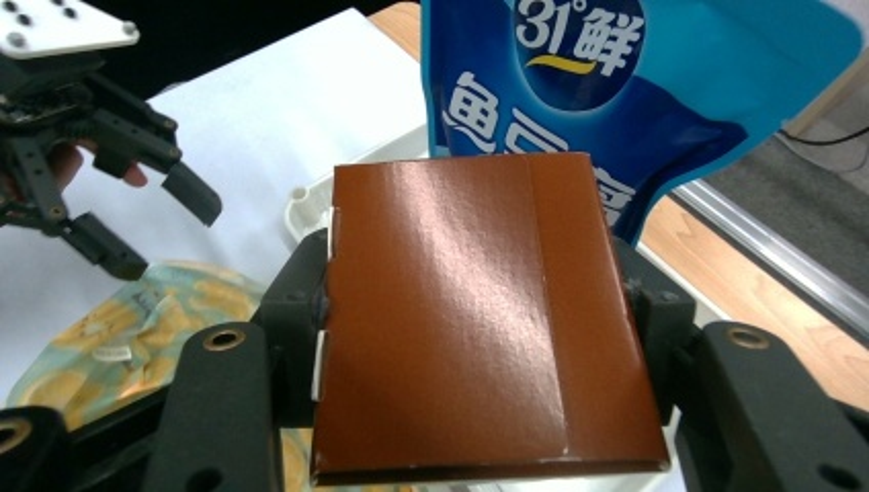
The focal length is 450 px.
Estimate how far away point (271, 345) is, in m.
0.07
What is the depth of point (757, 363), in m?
0.06
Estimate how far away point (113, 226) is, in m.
0.40
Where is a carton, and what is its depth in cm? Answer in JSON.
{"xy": [468, 370], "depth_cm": 7.2}
